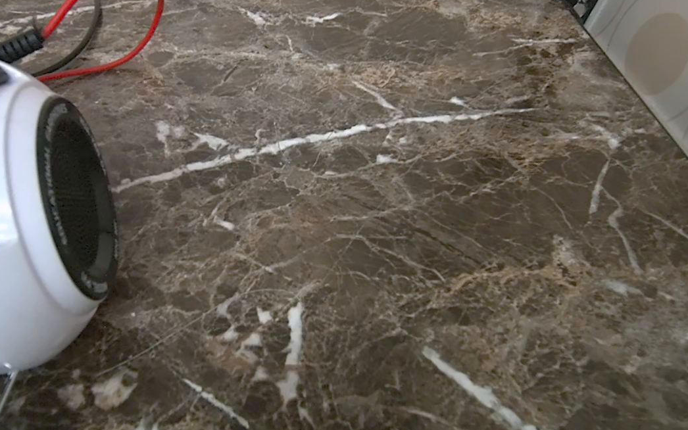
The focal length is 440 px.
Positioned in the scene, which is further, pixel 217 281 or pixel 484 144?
pixel 484 144

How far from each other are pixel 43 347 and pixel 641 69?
1.492 ft

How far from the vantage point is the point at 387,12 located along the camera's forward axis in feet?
1.116

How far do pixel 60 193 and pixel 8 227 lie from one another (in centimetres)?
2.2

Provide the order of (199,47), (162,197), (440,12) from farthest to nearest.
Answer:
(440,12) > (199,47) > (162,197)

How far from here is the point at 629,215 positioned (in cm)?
25.0

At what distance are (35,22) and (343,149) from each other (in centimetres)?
23.4

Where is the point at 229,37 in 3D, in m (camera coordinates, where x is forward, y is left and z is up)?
(0.297, 0.081, 0.115)

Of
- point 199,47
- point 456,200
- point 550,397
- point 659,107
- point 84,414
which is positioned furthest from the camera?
point 659,107

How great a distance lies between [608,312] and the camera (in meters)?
0.213

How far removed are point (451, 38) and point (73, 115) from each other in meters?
0.265

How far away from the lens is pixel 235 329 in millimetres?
179

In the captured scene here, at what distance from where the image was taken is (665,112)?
0.381m

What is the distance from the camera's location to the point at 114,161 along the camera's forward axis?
0.722ft

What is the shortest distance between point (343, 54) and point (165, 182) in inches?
5.94

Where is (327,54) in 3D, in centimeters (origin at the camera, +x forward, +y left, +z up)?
(30.0, 1.3, 10.1)

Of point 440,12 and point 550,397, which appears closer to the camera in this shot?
point 550,397

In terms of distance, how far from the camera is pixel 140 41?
0.283 metres

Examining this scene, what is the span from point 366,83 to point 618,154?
5.79 inches

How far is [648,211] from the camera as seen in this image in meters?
0.253

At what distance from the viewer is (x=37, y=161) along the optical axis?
0.112 metres

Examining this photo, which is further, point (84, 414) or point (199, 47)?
point (199, 47)

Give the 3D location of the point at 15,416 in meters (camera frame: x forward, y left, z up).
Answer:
(0.145, 0.120, -0.069)
